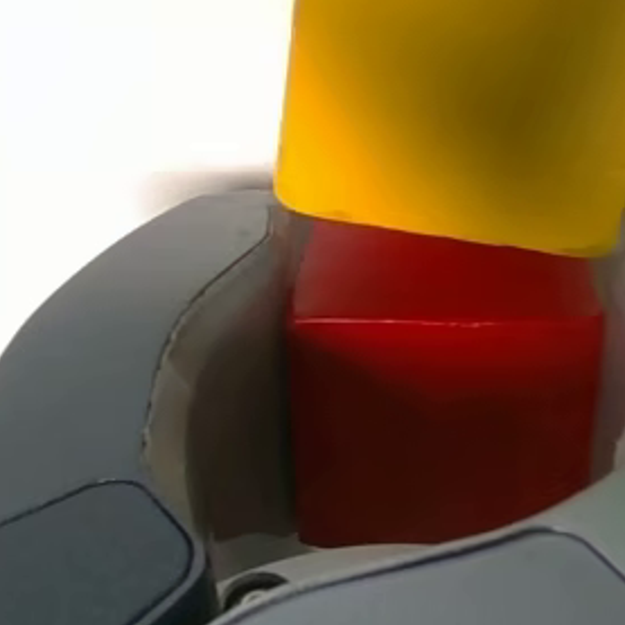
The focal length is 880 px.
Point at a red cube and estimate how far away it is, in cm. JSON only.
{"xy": [443, 382], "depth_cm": 10.8}
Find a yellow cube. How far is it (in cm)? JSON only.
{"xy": [488, 43], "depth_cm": 9.4}
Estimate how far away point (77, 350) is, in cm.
9.0
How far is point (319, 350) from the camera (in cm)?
10.8
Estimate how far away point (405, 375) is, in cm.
10.8
